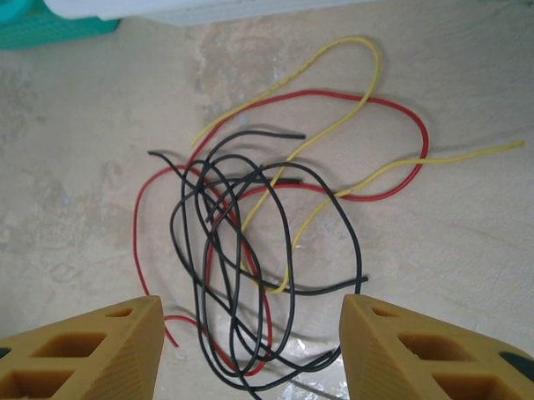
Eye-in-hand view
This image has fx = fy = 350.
**Please report the distance between the lens and the teal basket seen at <16, 21>.
A) 0.269 m B) 0.456 m C) 0.093 m D) 0.158 m**
A

**How far are the gripper fingertips from the white basket seen at <180, 1>?
A) 0.345 m B) 0.163 m**
B

**Do you need to move left to be aligned with the teal basket seen at <16, 21>?
A) Yes B) No**
A

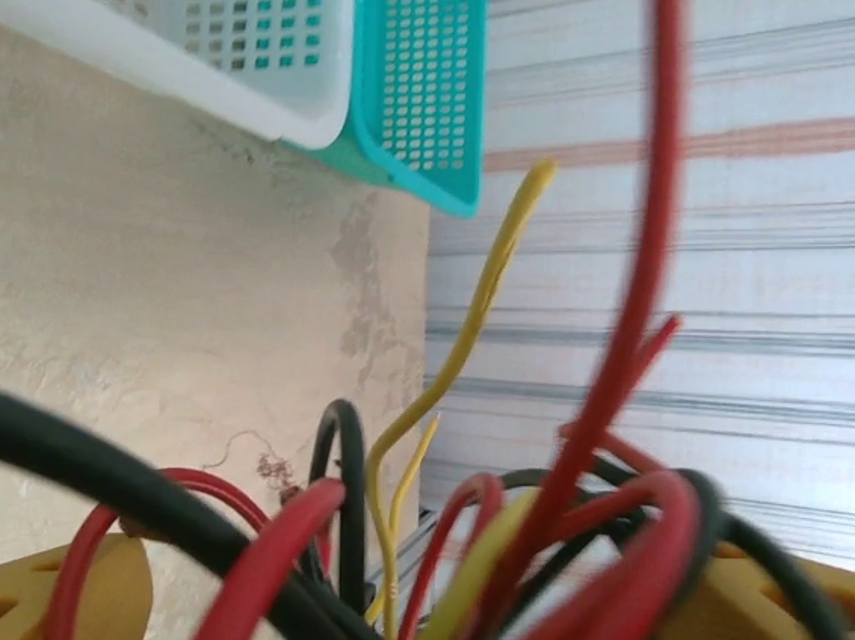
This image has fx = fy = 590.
**Please report the distance between the lens and the white basket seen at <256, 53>.
A) 0.323 m B) 0.804 m C) 0.205 m D) 0.510 m**
A

**Do you need to move left to be aligned with the white basket?
A) Yes B) No**
A

